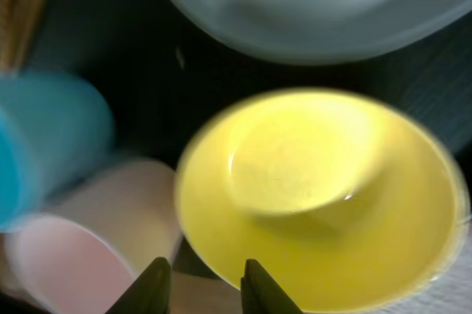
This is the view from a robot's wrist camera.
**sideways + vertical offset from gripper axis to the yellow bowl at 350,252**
Right: 8.3 cm and down: 4.5 cm.

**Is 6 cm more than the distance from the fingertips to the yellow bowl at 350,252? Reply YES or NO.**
NO.

